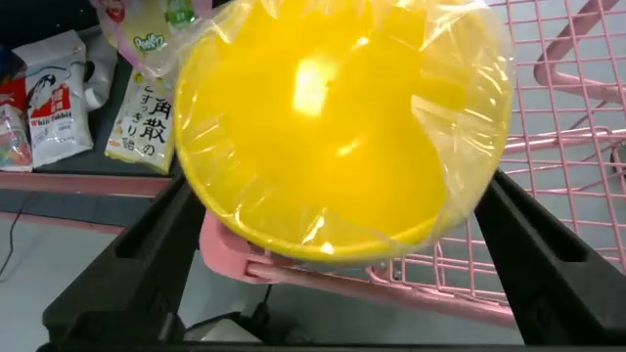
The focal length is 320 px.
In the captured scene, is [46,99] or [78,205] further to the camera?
[78,205]

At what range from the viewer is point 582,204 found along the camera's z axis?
78.3 centimetres

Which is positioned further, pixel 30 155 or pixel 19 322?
pixel 19 322

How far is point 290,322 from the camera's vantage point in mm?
881

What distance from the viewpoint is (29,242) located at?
3.920ft

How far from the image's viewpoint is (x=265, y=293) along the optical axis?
90.4 centimetres

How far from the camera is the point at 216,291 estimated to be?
0.942 m

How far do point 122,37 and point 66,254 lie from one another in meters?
1.095

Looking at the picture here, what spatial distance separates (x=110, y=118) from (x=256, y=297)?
0.604m

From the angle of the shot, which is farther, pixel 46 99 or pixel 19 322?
pixel 19 322

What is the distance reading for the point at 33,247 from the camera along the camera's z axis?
1182 mm

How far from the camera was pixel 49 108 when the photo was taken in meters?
0.549

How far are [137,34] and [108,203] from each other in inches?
35.22

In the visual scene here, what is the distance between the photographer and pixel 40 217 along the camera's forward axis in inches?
44.45

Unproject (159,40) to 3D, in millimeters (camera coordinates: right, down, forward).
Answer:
(-154, -138, 326)

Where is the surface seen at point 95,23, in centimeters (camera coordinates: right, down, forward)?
(-41.2, -29.1, 61.1)

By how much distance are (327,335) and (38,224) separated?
1139mm
